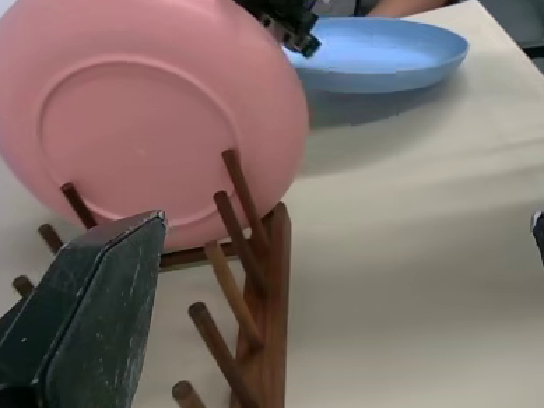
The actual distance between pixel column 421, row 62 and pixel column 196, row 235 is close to 30.6 cm.
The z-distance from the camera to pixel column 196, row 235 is 35.3 cm.
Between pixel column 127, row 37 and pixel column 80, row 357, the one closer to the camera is pixel column 80, row 357.
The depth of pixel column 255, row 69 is 29.7 cm.
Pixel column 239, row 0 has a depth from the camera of 32.3 cm.
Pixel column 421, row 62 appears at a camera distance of 52.9 cm.
